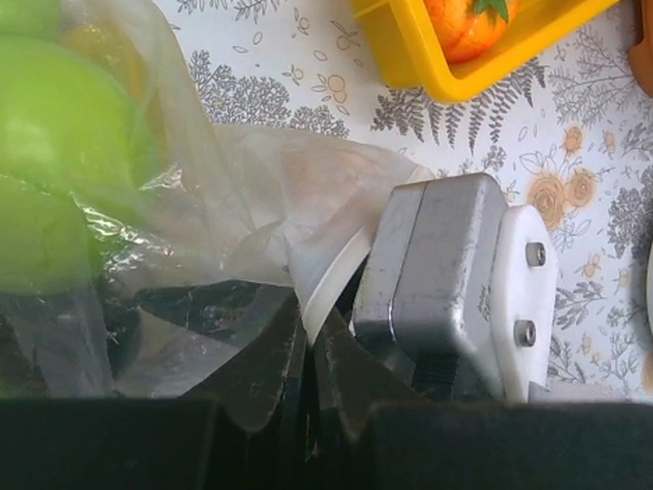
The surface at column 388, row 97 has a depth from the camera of 33.6 cm.
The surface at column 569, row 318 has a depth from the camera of 43.6 cm.
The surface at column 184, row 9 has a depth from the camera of 27.1 cm.
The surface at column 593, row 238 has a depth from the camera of 44.4 cm.
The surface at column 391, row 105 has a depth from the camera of 33.7 cm.
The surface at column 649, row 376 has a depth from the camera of 50.2 cm.
